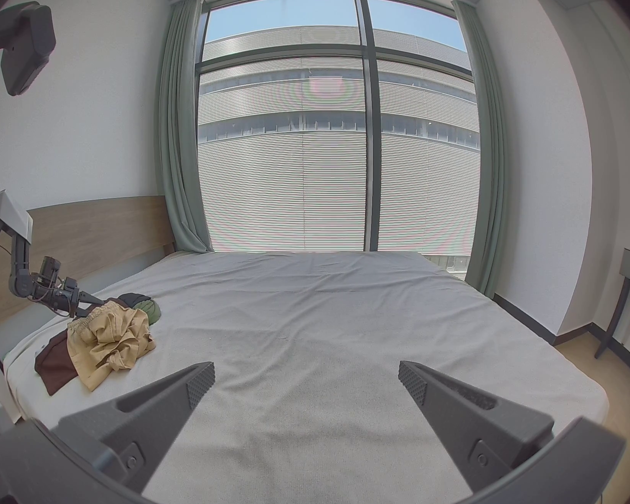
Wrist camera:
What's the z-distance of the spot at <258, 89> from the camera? Roughly 129.8cm.
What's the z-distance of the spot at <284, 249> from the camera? Roughly 159.3cm.
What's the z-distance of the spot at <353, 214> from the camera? Roughly 156.2cm.
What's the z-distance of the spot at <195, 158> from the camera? Roughly 127.9cm.
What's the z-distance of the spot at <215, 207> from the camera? Roughly 147.6cm.
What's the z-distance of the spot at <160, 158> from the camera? Roughly 120.3cm.
